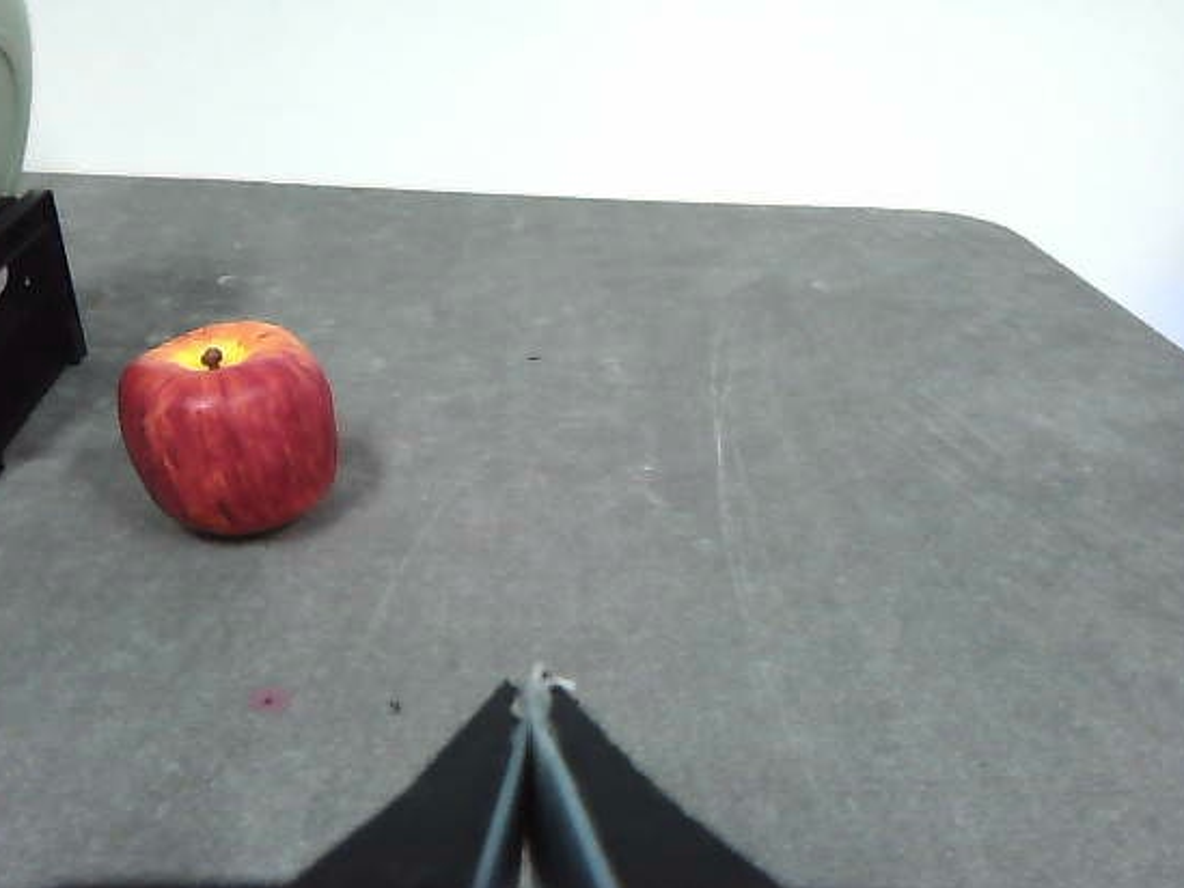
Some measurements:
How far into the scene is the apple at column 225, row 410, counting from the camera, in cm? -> 31.6cm
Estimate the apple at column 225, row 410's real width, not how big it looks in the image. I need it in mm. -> 68mm
